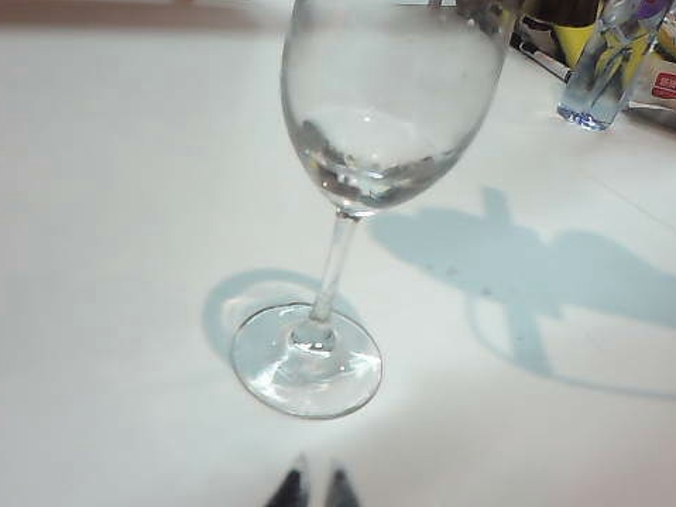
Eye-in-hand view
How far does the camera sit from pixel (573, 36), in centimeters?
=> Approx. 80.3cm.
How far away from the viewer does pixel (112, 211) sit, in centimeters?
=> Approx. 37.9cm.
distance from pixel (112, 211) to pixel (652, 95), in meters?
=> Approx. 0.642m.
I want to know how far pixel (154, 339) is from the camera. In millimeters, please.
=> Approx. 307mm.
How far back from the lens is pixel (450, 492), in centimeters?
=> Approx. 27.4cm.
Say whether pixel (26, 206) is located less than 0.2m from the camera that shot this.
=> No.
